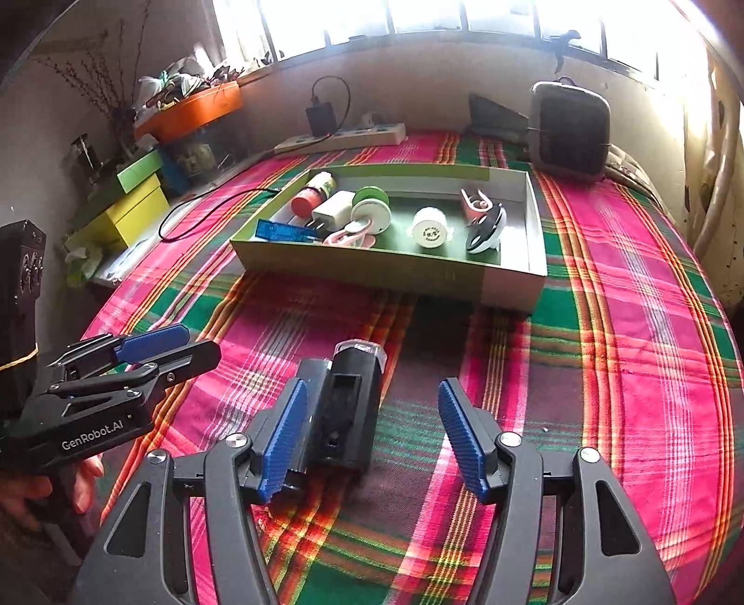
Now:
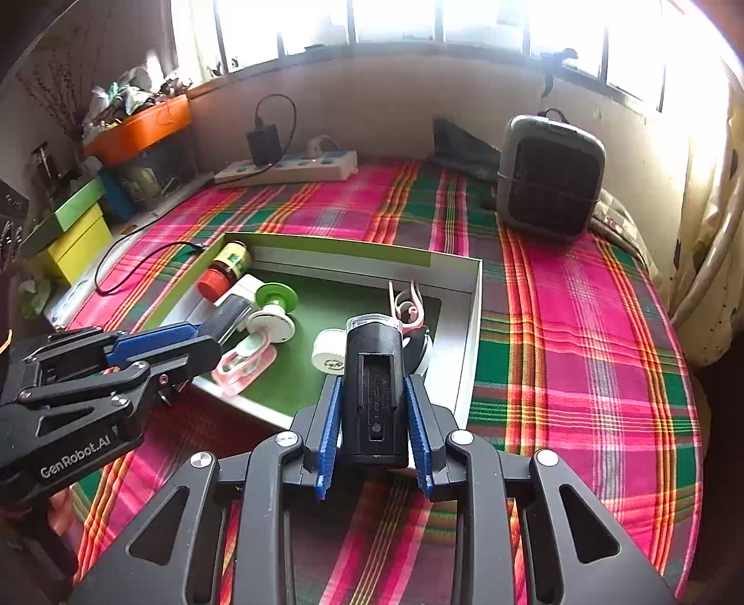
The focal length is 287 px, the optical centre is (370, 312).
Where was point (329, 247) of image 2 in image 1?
[406, 171]
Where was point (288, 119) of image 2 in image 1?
[342, 96]
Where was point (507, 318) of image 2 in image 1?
[552, 220]
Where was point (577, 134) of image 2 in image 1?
[586, 93]
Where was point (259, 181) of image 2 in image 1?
[318, 149]
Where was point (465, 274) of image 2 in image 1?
[516, 184]
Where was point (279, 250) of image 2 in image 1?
[362, 178]
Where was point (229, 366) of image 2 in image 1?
[339, 241]
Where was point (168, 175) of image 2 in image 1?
[223, 152]
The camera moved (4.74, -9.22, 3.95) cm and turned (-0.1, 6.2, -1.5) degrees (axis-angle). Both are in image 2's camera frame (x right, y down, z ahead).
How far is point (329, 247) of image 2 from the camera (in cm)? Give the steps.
Same point in image 1: (406, 171)
Lens distortion: too large to triangulate
Depth ≈ 23.1 cm
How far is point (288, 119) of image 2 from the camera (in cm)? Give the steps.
Same point in image 1: (342, 96)
Lens distortion: too large to triangulate
Depth ≈ 43.2 cm
